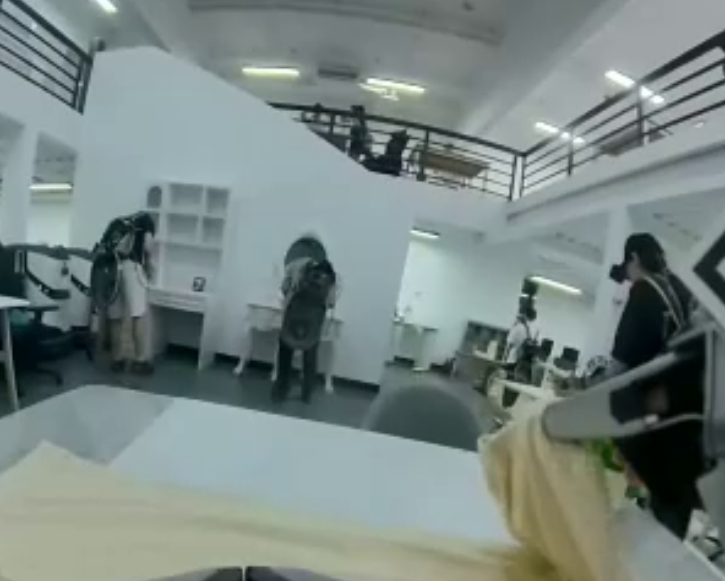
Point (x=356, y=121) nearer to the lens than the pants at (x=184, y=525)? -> no
